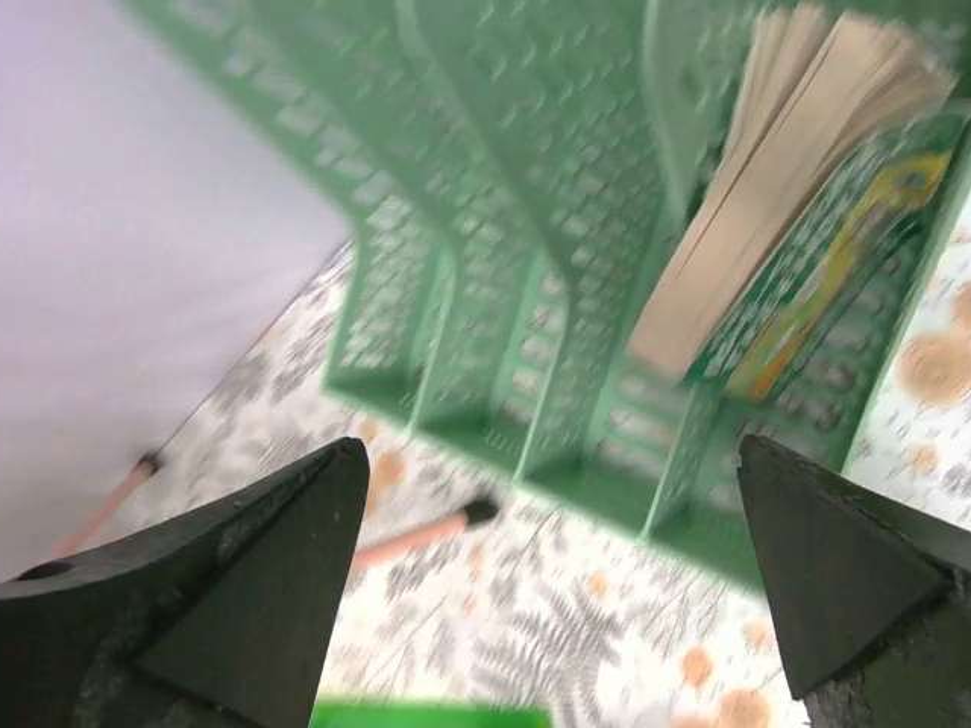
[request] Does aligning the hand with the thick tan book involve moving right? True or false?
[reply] True.
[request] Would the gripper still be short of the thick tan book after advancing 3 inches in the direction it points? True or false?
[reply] True.
